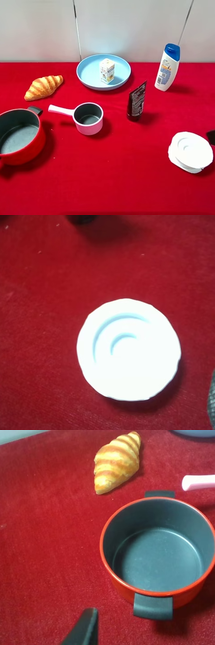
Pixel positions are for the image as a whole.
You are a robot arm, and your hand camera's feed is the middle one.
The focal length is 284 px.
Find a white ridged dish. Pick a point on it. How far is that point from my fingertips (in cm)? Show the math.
Where the fingertips would meet: at (98, 389), depth ≈ 12.0 cm
White ridged dish: at (129, 348), depth ≈ 30.3 cm
Ahead = object depth - fingertip depth = 30.3 - 12.0 = 18.3 cm
Right of the fingertips ≈ 3.7 cm
Down from the fingertips ≈ 0.3 cm
Total distance = √(ahead² + right² + down²) = √(18.3² + 3.7² + 0.3²) = 18.7 cm
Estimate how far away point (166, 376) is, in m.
0.28
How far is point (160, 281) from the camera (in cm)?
33.7
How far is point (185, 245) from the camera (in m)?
0.35
